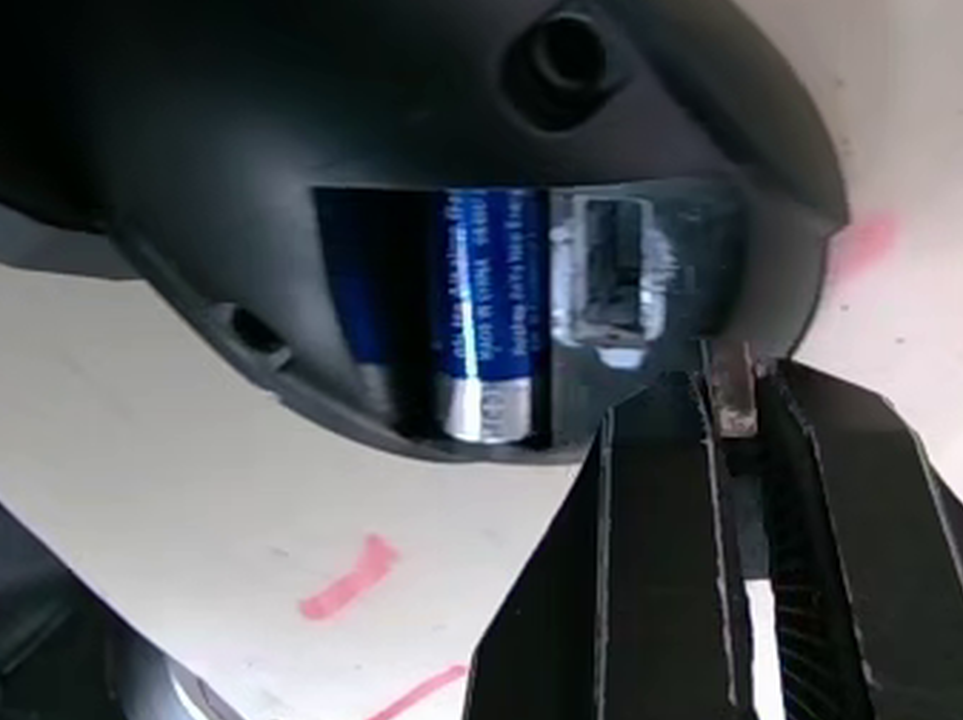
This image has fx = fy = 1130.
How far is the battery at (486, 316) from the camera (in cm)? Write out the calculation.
True size ≈ 1.1 cm
Edges: (436, 314), (542, 319)
Size in pixels = sqrt((542 - 436)^2 + (319 - 314)^2) = 106 px
Depth = focal length * true size / size in pixels = 1130 * 1.1 / 106 = 11.7 cm
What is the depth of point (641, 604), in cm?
6.7
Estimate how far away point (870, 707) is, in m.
0.06
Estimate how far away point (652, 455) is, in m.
0.09
